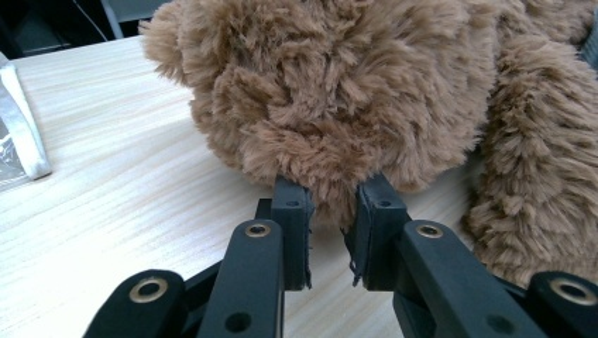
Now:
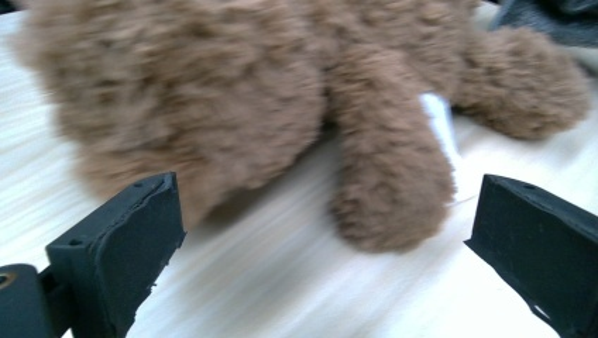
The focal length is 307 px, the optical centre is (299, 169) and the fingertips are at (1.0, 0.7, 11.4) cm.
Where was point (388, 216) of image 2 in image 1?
[571, 238]
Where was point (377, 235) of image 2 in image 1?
[541, 266]
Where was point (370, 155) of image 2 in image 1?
[548, 158]
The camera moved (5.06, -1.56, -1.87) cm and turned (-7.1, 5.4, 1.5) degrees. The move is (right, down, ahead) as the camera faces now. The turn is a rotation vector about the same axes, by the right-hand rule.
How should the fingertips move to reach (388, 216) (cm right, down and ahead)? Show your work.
Same point in image 1: (571, 238)
Lens distortion: small
Without the rotation = (571, 238) rotated by (7.1, -5.4, -1.5) degrees = (520, 189)
Parallax in x = 520 - 388 = 132 px
Pixels from centre = 520 - 299 = 221 px
Depth = (focal length * move right - pixels from centre * move ahead) / parallax = (307 * 5.06 - 221 * (-1.87)) / 132 = (1553.42 - (-413.27)) / 132 = 1966.69 / 132 = 14.9 cm
Right of the camera = (x - centre x) * depth / focal length = (388 - 299) * 14.9 / 307 = 4.3 cm
Down from the camera = (y - centre y) * depth / focal length = (216 - 169) * 14.9 / 307 = 2.3 cm
Offset = (right, down, depth) - fingertips = (4.3, 2.3, 14.9) - (1.0, 0.7, 11.4) = (3.3, 1.6, 3.5) cm
Would closing now pinch that exact spot? no
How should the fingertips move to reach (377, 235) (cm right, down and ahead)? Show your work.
Same point in image 1: (541, 266)
Lens distortion: small
Without the rotation = (541, 266) rotated by (7.1, -5.4, -1.5) degrees = (493, 215)
Parallax in x = 493 - 377 = 116 px
Pixels from centre = 493 - 299 = 194 px
Depth = (focal length * move right - pixels from centre * move ahead) / parallax = (307 * 5.06 - 194 * (-1.87)) / 116 = (1553.42 - (-362.78)) / 116 = 1916.2 / 116 = 16.5 cm
Right of the camera = (x - centre x) * depth / focal length = (377 - 299) * 16.5 / 307 = 4.2 cm
Down from the camera = (y - centre y) * depth / focal length = (235 - 169) * 16.5 / 307 = 3.5 cm
Offset = (right, down, depth) - fingertips = (4.2, 3.5, 16.5) - (1.0, 0.7, 11.4) = (3.2, 2.8, 5.1) cm
Would closing now pinch that exact spot? no
